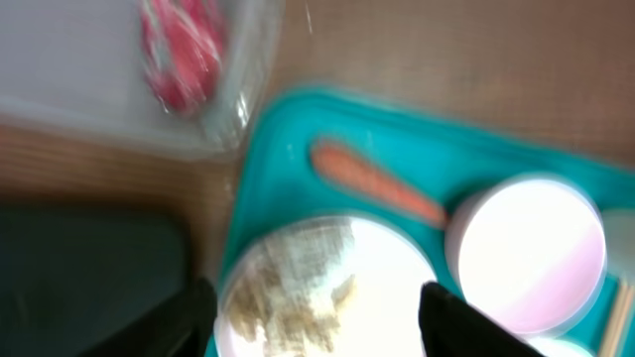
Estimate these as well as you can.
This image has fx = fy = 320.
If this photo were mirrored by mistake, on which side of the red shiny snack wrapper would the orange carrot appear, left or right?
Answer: Left.
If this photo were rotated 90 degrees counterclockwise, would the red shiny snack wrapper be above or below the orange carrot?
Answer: Below.
